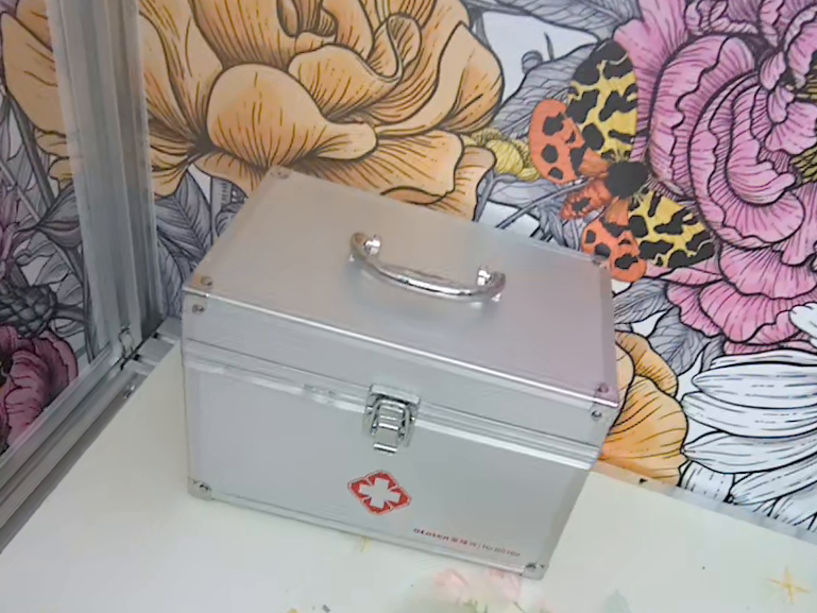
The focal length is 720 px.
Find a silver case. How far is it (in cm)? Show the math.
Position in the image: (315, 343)
Opposite edges: (182, 317), (610, 424)
Size in the image = √((610 − 182)² + (424 − 317)²) = 441 px
Physical size ≈ 24.7 cm
Depth = focal length × physical size ÷ size in the image = 720 × 24.7 ÷ 441 = 40.3 cm
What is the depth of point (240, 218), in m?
0.448
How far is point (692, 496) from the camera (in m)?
0.625
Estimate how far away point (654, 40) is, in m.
0.435
